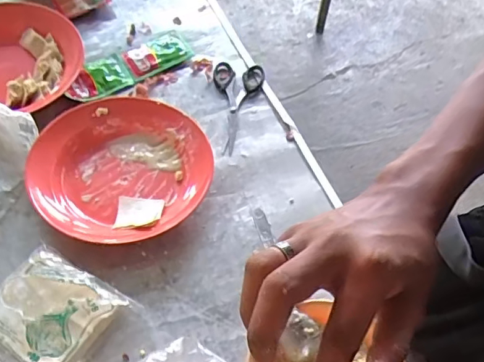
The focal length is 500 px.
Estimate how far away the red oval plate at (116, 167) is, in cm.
58.8
